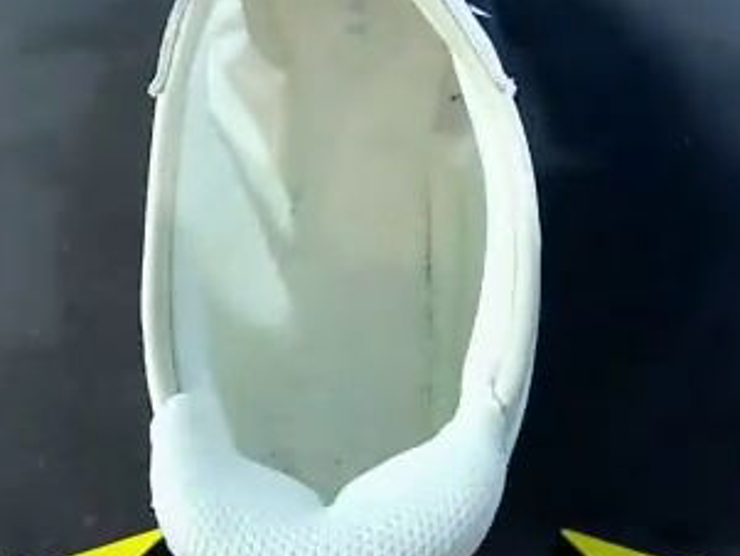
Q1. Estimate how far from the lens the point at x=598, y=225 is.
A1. 0.189 m

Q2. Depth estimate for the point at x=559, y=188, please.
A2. 0.193 m

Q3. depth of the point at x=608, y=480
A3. 0.165 m

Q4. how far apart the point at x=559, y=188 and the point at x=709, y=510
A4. 0.144 m

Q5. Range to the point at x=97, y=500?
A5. 0.158 m

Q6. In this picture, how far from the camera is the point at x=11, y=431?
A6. 0.163 m

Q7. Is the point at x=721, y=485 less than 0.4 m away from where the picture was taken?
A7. yes

